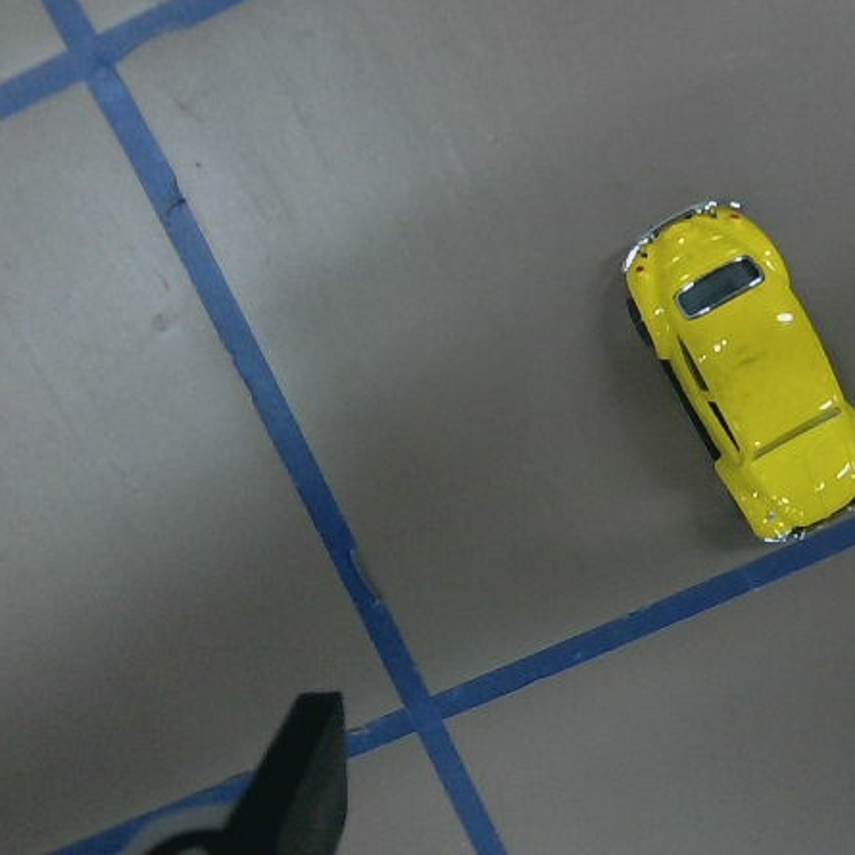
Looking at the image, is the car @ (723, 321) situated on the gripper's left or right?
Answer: right
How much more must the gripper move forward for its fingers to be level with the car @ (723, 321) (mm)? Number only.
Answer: 108
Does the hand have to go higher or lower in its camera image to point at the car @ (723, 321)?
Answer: up
